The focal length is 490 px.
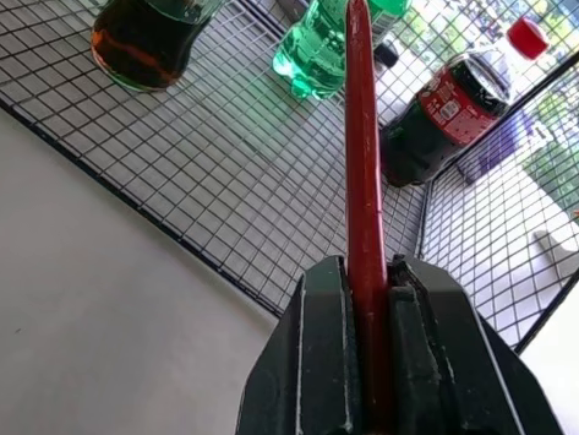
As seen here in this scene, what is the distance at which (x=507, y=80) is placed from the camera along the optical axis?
346 millimetres

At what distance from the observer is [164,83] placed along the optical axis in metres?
0.29

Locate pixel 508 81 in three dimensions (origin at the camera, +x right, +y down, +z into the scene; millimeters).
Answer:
(161, -100, 346)

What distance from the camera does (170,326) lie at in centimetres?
21.6

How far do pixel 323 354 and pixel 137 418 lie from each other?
0.484 feet

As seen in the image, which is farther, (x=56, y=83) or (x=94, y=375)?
(x=56, y=83)

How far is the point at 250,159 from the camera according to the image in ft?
1.04

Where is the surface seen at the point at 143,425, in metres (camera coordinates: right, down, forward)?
(-0.055, 0.079, 0.184)

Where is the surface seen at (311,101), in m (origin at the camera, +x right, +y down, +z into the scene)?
(0.019, -0.097, 0.405)

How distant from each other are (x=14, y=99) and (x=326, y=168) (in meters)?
0.21

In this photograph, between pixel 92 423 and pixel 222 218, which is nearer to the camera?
pixel 92 423

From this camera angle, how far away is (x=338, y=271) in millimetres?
86

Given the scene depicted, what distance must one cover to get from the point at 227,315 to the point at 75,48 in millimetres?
175

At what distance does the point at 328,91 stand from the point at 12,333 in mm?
284

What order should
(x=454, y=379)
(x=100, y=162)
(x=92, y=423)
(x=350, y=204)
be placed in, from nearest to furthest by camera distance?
(x=454, y=379) → (x=350, y=204) → (x=92, y=423) → (x=100, y=162)

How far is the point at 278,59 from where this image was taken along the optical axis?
1.246ft

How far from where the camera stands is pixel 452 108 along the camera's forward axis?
1.147ft

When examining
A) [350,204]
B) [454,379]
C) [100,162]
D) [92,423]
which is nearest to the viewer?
[454,379]

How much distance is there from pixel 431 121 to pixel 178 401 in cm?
26.7

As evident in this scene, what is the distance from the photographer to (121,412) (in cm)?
18.3

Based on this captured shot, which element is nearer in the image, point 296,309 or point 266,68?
point 296,309

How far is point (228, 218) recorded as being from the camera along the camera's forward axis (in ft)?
0.90
